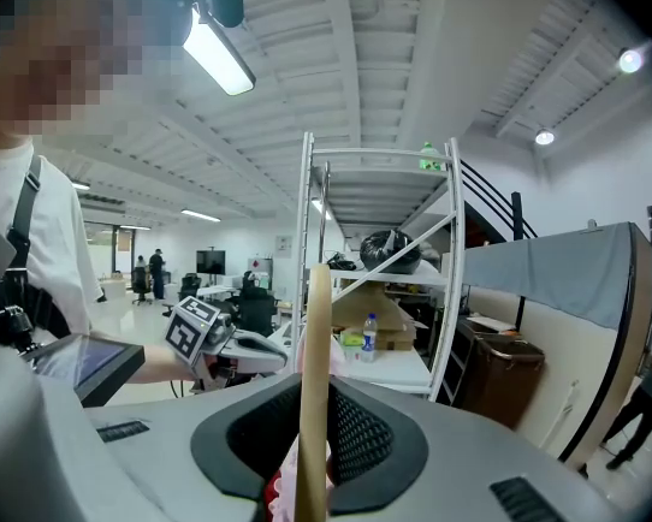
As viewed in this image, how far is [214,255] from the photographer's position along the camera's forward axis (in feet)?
15.507

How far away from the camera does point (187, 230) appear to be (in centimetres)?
484.8

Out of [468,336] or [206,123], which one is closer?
[468,336]

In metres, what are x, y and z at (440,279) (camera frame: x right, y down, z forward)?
(0.448, 0.065, 0.645)

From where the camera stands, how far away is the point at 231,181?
10.505 feet

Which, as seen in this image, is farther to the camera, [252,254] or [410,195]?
[252,254]

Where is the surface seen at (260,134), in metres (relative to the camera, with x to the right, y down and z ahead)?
(-0.764, -1.558, 1.908)

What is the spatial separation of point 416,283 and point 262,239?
465.1 centimetres

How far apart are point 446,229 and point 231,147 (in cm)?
452.6

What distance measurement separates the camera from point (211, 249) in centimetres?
474.6

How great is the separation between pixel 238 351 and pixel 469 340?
1.583 meters

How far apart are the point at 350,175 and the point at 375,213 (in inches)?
26.02

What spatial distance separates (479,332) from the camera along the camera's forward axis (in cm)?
108.0

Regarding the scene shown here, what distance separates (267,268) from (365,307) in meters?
3.956

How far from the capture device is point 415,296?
3869mm

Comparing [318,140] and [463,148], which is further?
[463,148]

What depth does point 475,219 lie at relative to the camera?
3.067 m

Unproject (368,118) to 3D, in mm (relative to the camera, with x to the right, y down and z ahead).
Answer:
(455, -1486, 1639)

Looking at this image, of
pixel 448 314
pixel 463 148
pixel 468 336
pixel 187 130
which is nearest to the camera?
pixel 448 314

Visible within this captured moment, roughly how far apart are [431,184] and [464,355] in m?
1.293

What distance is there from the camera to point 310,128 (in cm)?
184.3

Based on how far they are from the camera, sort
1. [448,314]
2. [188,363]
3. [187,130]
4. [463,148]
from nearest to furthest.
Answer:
[188,363] → [448,314] → [187,130] → [463,148]

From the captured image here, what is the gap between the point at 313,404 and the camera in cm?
7.4
